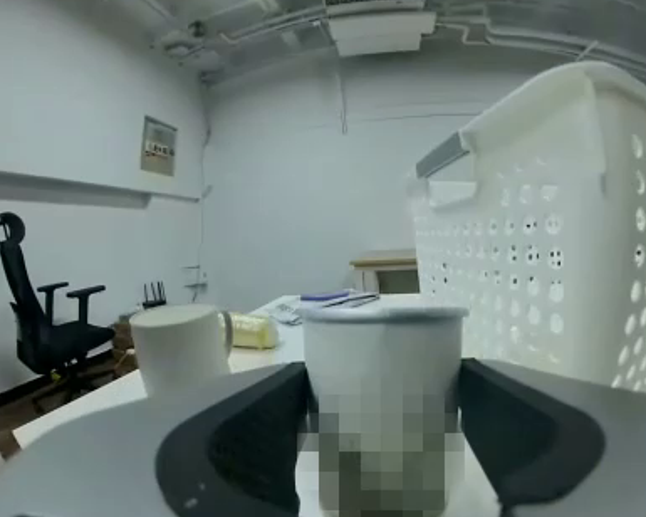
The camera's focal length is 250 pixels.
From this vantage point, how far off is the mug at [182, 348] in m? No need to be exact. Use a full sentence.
The estimated depth of the mug at [182, 348] from the camera is 0.2 meters.

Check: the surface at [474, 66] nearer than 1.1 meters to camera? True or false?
false

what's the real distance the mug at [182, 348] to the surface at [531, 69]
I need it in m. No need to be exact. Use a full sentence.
A straight line from the mug at [182, 348] to the surface at [531, 69] would be 3.7 meters long.

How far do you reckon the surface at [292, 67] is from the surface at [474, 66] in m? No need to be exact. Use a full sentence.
The vector from the surface at [292, 67] to the surface at [474, 66] has a length of 2.1 meters.

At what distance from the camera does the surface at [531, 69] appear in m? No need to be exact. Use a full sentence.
The camera sees the surface at [531, 69] at a depth of 1.8 meters.

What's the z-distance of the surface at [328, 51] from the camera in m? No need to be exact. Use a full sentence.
The surface at [328, 51] is at a depth of 2.5 meters.

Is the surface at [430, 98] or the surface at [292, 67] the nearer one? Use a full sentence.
For the surface at [430, 98] versus the surface at [292, 67], closer to the camera is the surface at [430, 98].

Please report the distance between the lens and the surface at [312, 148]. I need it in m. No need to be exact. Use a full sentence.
The camera is separated from the surface at [312, 148] by 2.7 meters.

